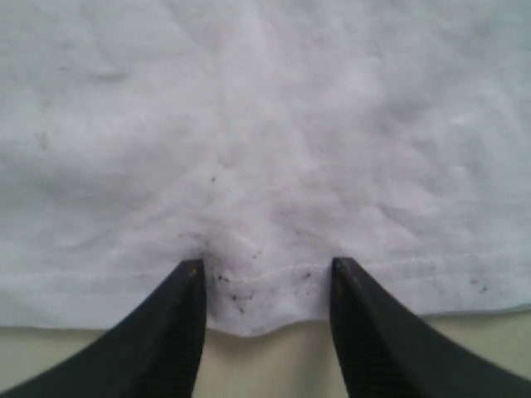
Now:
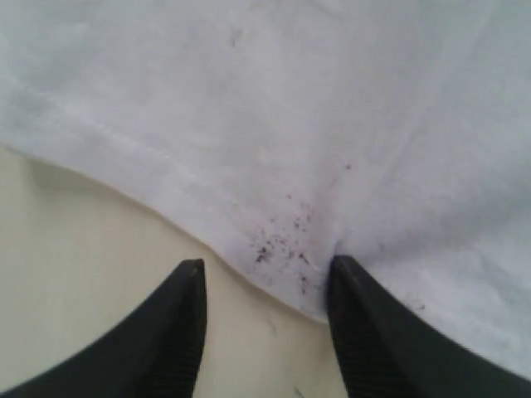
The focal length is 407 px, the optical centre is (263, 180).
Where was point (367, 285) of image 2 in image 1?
on the gripper
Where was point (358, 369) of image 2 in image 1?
on the gripper
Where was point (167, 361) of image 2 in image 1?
on the gripper
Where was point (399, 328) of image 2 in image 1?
on the gripper
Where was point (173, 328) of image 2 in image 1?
on the gripper
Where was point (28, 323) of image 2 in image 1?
out of view
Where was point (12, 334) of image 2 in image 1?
out of view
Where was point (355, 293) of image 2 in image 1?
on the gripper
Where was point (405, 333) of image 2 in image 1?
on the gripper
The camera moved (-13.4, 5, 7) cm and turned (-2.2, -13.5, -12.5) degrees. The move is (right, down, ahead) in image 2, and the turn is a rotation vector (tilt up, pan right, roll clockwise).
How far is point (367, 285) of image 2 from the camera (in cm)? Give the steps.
In image 1: it moves with the camera, so can't triangulate
Depth ≈ 9.7 cm
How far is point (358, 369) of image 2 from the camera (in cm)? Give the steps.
In image 1: it moves with the camera, so can't triangulate
Depth ≈ 9.6 cm
